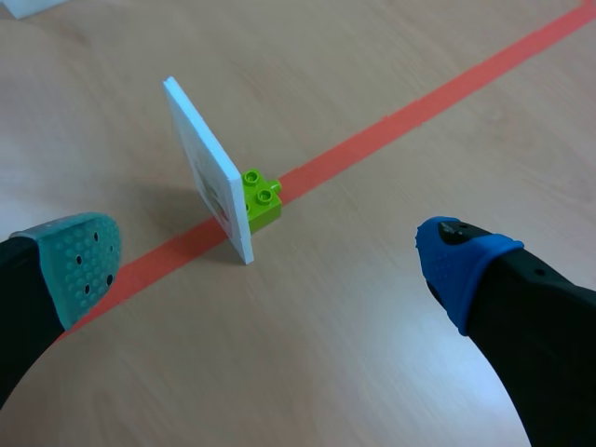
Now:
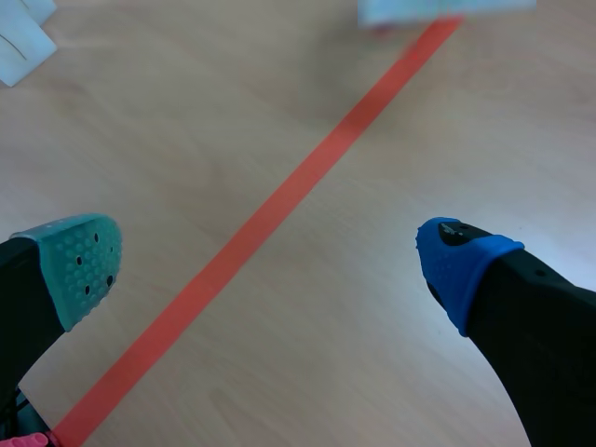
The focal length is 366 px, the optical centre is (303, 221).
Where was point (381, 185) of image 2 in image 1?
[353, 224]
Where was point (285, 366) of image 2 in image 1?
[192, 384]
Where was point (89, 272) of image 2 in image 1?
on the gripper
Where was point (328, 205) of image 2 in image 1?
[293, 228]
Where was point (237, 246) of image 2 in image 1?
[188, 244]
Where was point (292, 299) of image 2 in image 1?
[224, 315]
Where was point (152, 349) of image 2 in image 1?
hidden
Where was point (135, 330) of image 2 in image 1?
hidden
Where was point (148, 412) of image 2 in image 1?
[35, 391]
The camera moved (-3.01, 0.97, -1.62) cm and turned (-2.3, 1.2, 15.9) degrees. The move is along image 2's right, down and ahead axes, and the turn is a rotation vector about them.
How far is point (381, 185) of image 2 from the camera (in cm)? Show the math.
Same point in image 1: (353, 224)
Lens distortion: small
Without the rotation = (353, 224) rotated by (2.3, -1.2, -15.9) degrees = (342, 197)
Disparity in x = 342 - 381 = -39 px
Pixels from centre = 342 - 303 = 39 px
Depth = (focal length * move right - pixels from centre * move ahead) / disparity = (366 * (-3.01) - 39 * (-1.62)) / (-39) = (-1101.66 - (-63.18)) / (-39) = -1038.48 / (-39) = 26.6 cm
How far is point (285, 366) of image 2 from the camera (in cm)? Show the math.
Same point in image 1: (192, 384)
Lens distortion: small
Without the rotation = (192, 384) rotated by (2.3, -1.2, -15.9) degrees = (232, 392)
Disparity in x = 232 - 285 = -53 px
Pixels from centre = 232 - 303 = -71 px
Depth = (focal length * move right - pixels from centre * move ahead) / disparity = (366 * (-3.01) - (-71) * (-1.62)) / (-53) = (-1101.66 - 115.02) / (-53) = -1216.68 / (-53) = 23.0 cm
